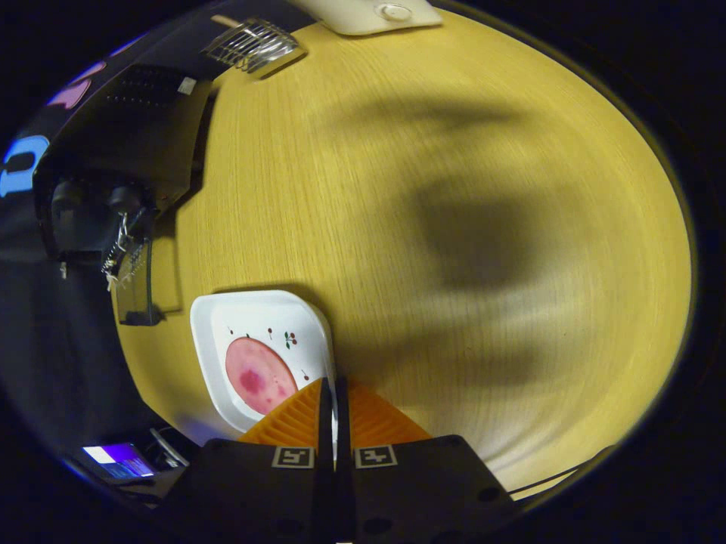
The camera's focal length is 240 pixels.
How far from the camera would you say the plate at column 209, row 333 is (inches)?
7.2

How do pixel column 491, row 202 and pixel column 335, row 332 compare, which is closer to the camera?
pixel column 491, row 202

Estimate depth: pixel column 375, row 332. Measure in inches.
5.4

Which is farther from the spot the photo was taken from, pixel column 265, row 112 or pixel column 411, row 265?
pixel column 265, row 112

